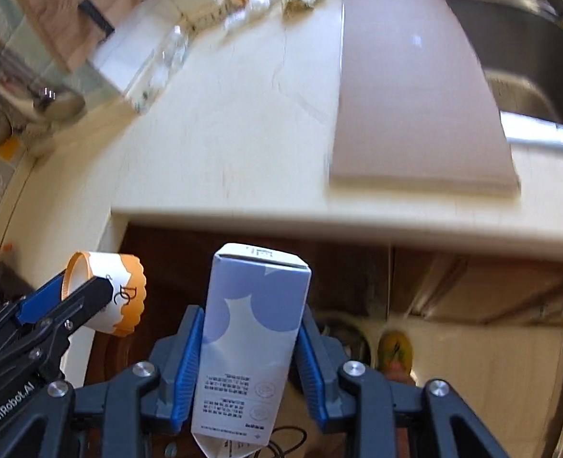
The z-distance from the camera to the cup at (112, 293) is 6.1in.
The camera depth at the spot at (473, 116) is 8.2in.
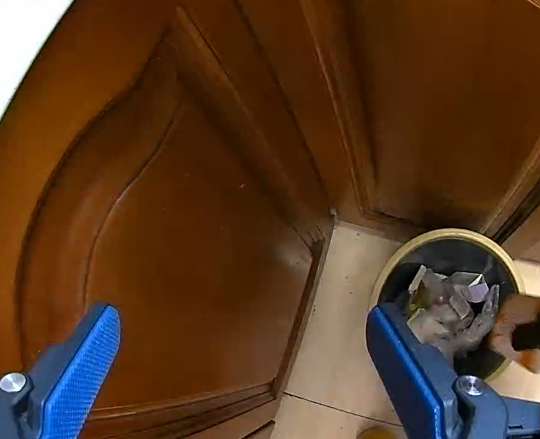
The z-distance from the camera to the spot at (346, 262) is 29.7in.
The camera depth at the spot at (492, 116) is 10.9in.
